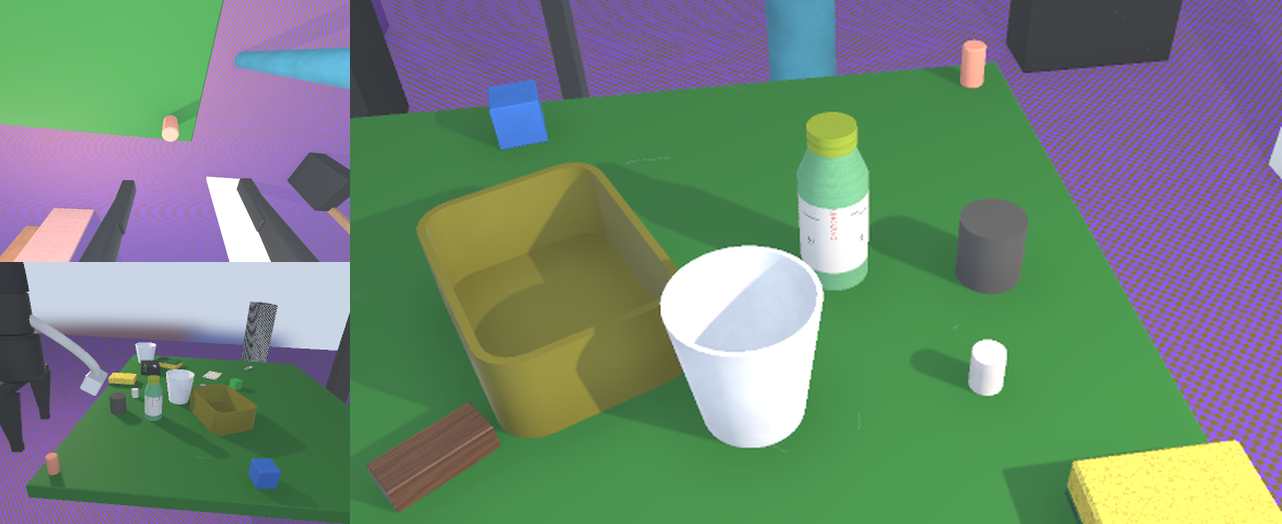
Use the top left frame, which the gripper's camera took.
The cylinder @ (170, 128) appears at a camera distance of fifteen centimetres.
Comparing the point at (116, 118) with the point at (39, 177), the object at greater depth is the point at (39, 177).
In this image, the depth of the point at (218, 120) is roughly one hundred four centimetres.
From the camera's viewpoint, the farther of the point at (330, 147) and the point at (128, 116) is the point at (330, 147).
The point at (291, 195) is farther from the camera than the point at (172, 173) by twenty-four centimetres.
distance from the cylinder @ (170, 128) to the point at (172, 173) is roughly one hundred twenty-four centimetres
